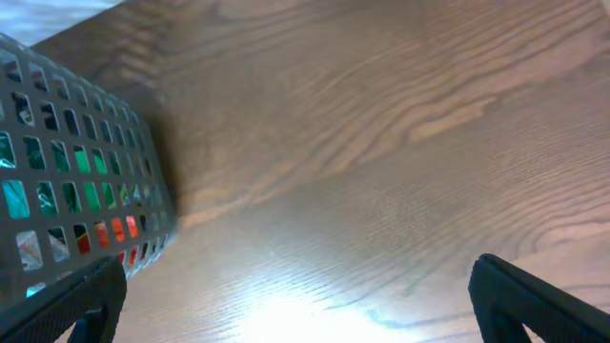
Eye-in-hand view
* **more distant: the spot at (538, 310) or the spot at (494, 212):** spot at (494, 212)
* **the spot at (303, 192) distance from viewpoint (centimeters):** 41
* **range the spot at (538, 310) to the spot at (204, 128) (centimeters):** 42
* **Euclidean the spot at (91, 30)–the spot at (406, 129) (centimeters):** 49
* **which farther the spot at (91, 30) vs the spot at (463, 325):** spot at (91, 30)
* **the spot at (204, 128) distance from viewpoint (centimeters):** 44
